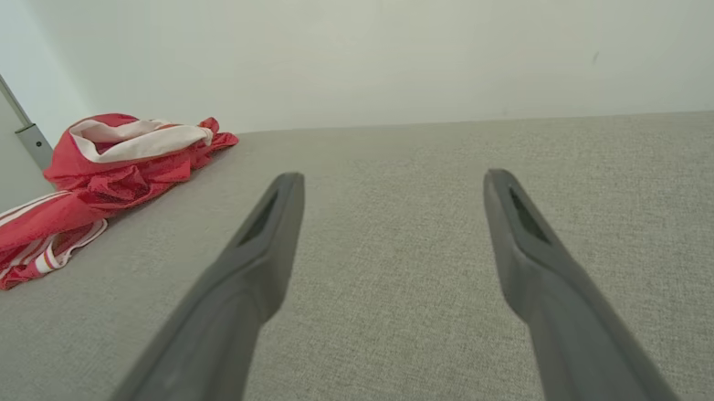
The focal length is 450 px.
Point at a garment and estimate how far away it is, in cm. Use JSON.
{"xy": [89, 194], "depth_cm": 42.9}
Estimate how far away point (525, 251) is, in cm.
8.3
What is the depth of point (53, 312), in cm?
33.2
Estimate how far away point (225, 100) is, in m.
0.848
